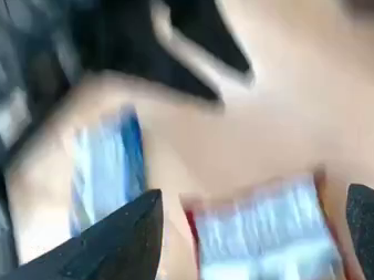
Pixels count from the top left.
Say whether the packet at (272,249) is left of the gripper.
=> No.
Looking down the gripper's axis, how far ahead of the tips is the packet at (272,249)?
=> Roughly 0.136 m.
